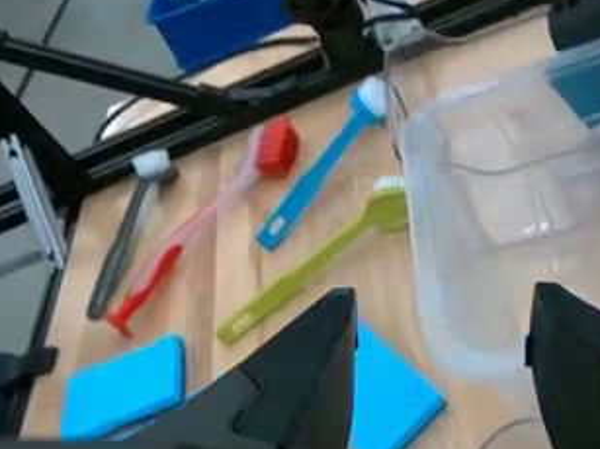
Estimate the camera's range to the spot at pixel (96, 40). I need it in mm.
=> About 3350mm from the camera.
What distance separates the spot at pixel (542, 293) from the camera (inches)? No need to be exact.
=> Around 4in.
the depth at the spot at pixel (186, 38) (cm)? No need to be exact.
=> Looks like 236cm.
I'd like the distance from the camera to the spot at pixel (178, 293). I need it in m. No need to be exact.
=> I'd estimate 0.59m.
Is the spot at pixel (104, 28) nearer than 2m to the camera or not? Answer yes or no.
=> No
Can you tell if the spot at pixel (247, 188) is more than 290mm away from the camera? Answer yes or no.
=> Yes
